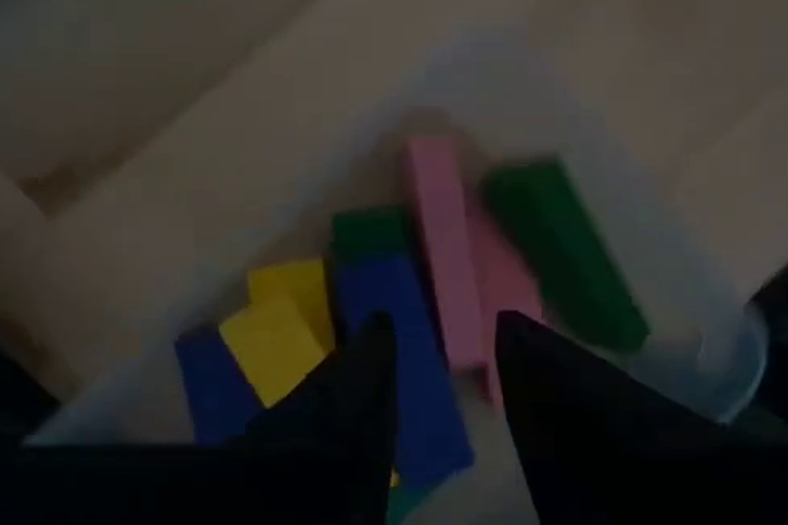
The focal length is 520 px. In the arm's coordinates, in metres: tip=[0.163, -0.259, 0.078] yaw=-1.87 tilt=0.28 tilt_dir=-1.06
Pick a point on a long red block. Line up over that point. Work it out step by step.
Long red block: pixel (434, 181)
Where the gripper would land: (404, 277)
Gap right in the picture: about 0.011 m
Gap up in the picture: about 0.029 m
Picture right, in the arm's axes = (cos(yaw), sin(yaw)) = (cos(-1.87), sin(-1.87)) = (-0.295, -0.956)
Picture up, in the arm's axes = (-sin(yaw), cos(yaw)) = (0.956, -0.295)
Move = gap right * picture right + gap up * picture up = 0.011 * (-0.295, -0.956) + 0.029 * (0.956, -0.295) = (0.024, -0.019) m
Target = tip + move = (0.163, -0.259) + (0.024, -0.019) = (0.187, -0.278) m
Distance to move = sqrt(0.024^2 + (-0.019)^2) = 0.031 m
Already lined up (within 0.02 m)? 0.031 >= 0.02, so no
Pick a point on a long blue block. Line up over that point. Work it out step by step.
Long blue block: pixel (376, 282)
Where the gripper would land: (404, 277)
Gap right in the picture: about -0.008 m
Gap up in the picture: about -0.001 m
Picture right, in the arm's axes = (cos(yaw), sin(yaw)) = (cos(-1.87), sin(-1.87)) = (-0.295, -0.956)
Picture up, in the arm's axes = (-sin(yaw), cos(yaw)) = (0.956, -0.295)
Move = gap right * picture right + gap up * picture up = -0.008 * (-0.295, -0.956) + (-0.001) * (0.956, -0.295) = (0.001, 0.008) m
Target = tip + move = (0.163, -0.259) + (0.001, 0.008) = (0.164, -0.251) m
Distance to move = sqrt(0.001^2 + 0.008^2) = 0.008 m
Already lined up (within 0.02 m)? 0.008 < 0.02, so yes
